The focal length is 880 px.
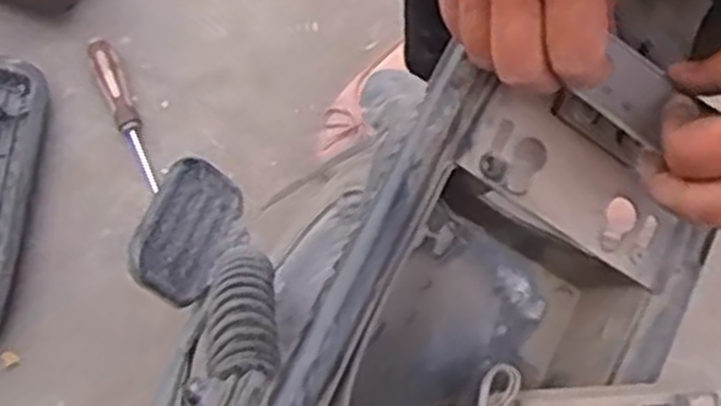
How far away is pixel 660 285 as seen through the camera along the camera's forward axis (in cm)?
45.1

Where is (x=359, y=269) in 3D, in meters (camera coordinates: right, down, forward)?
(-0.001, 0.030, 0.399)

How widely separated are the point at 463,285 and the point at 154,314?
50.4 centimetres

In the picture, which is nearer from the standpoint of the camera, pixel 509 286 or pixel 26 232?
pixel 509 286

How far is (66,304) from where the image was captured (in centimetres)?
89.8

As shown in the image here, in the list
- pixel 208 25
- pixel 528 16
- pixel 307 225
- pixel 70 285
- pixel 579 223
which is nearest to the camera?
pixel 528 16

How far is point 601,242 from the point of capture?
44.5 cm

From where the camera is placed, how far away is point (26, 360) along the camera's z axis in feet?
2.878

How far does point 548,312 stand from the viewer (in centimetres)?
49.7

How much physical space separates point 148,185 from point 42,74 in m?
0.168

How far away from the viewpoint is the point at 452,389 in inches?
18.61

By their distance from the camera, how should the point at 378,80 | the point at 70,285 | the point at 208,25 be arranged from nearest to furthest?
the point at 378,80, the point at 70,285, the point at 208,25

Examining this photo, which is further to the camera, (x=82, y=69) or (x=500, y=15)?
(x=82, y=69)

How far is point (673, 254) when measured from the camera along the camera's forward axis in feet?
1.495

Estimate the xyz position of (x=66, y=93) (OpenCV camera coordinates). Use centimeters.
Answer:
(-32.8, -12.2, 96.9)

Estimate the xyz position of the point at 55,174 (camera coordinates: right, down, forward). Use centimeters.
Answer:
(-33.0, -3.0, 94.4)

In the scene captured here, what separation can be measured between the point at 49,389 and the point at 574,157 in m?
0.630

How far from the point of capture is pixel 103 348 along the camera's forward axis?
35.01 inches

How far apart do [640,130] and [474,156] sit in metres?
0.079

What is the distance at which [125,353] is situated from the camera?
89.0 cm

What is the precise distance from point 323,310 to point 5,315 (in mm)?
602

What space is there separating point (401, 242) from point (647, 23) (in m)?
0.188

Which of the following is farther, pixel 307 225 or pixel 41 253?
pixel 41 253
